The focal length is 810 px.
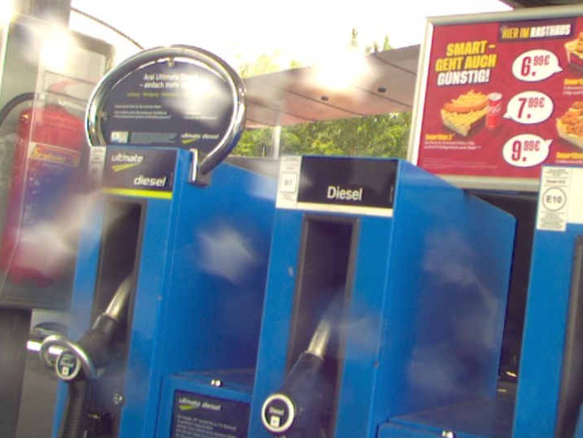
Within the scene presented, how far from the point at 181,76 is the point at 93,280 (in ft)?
2.37

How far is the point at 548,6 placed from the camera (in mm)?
1403

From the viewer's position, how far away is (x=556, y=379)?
2284 mm

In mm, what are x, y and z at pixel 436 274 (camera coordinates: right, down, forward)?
(230, 86, 1281)

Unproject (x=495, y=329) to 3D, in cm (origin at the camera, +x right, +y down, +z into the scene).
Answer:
(40, 21, 160)

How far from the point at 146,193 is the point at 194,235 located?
105mm

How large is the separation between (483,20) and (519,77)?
104 millimetres

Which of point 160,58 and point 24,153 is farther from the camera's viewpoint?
point 24,153

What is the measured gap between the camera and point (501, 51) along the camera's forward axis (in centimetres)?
130

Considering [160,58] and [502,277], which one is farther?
[502,277]

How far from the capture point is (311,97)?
14.9 metres

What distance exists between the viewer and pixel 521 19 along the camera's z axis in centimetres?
128

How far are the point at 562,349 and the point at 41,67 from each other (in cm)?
152

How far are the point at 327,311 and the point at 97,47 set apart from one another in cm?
82

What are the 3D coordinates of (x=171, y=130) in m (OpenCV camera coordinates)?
(-0.22, -0.15, 1.47)

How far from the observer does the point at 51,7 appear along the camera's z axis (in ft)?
6.45

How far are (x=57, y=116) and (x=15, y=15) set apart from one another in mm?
337

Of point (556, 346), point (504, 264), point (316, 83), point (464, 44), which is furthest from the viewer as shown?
point (316, 83)

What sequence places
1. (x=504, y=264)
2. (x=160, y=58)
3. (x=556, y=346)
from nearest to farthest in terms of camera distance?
(x=160, y=58) → (x=504, y=264) → (x=556, y=346)

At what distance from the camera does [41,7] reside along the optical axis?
195 cm

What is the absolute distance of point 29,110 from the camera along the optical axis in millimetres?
1773

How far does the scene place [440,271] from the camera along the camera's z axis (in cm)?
127

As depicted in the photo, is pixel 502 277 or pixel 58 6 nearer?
pixel 502 277
